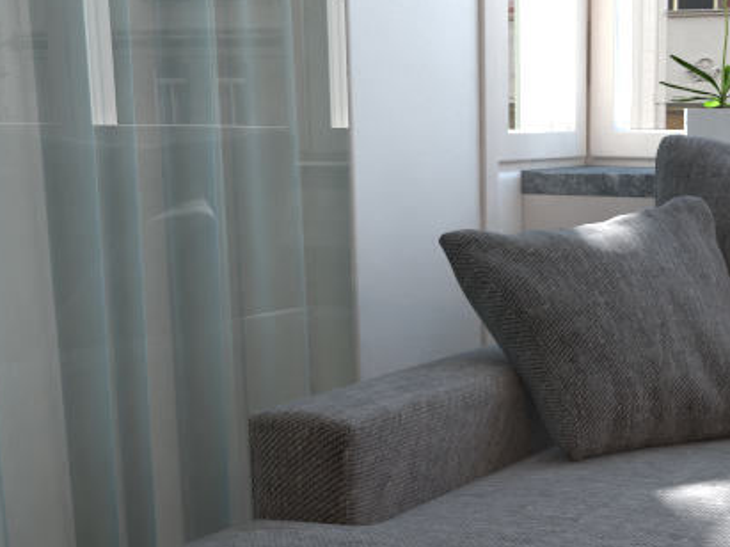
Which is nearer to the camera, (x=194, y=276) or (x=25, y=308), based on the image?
(x=25, y=308)

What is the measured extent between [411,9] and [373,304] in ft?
1.64

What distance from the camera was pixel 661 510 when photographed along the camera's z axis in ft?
6.27

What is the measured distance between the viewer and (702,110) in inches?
120

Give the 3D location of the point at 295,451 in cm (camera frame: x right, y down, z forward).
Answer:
(-9, 22, 198)

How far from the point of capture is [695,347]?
2.34 meters

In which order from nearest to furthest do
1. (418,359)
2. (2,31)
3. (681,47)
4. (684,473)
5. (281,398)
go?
1. (2,31)
2. (684,473)
3. (281,398)
4. (418,359)
5. (681,47)

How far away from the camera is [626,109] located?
1584 inches

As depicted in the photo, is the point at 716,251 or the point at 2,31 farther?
the point at 716,251

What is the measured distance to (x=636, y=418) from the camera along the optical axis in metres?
2.25

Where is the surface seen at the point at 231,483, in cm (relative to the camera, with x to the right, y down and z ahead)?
(-20, 31, 236)

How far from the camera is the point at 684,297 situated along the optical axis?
2398 millimetres

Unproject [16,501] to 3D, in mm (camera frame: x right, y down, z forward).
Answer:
(-427, 282, 1984)

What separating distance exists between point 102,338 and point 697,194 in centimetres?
107

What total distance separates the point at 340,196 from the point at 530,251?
0.36 metres

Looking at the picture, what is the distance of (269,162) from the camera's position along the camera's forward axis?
95.7 inches

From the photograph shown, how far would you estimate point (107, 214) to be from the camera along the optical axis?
2.12 meters

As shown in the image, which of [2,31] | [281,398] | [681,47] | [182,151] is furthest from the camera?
[681,47]

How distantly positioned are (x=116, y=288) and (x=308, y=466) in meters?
0.37

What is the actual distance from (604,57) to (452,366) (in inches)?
49.9

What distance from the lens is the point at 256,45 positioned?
7.87 feet

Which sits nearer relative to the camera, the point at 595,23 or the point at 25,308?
the point at 25,308

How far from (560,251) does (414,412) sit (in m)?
0.44
